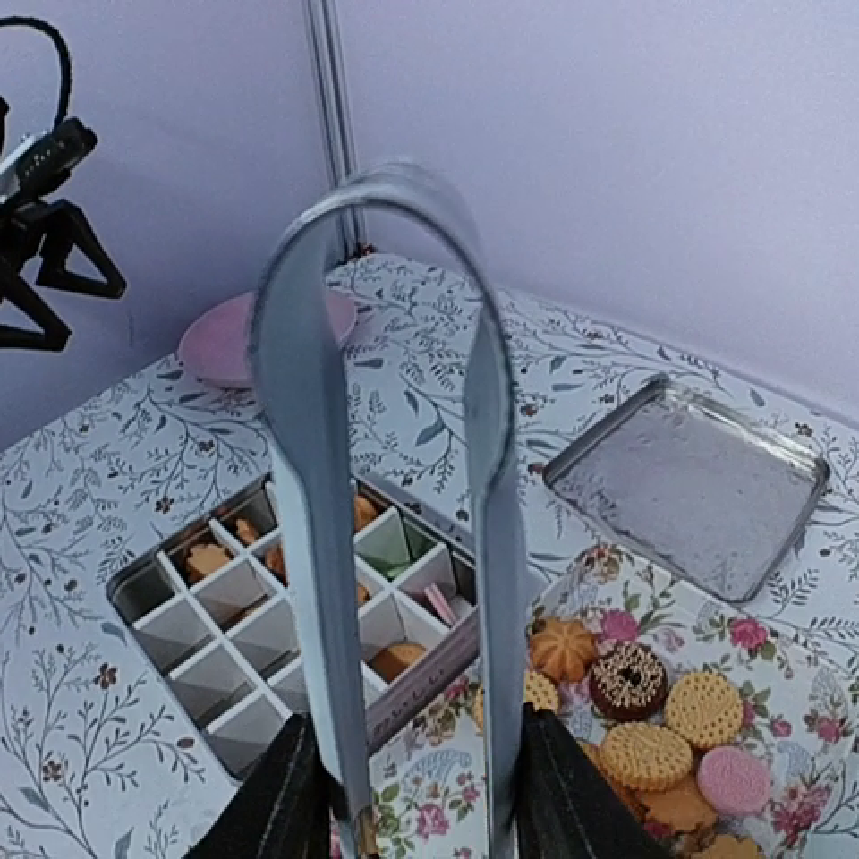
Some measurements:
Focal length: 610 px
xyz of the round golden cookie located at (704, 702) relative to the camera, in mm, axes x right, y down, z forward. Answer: (161, 154, 288)
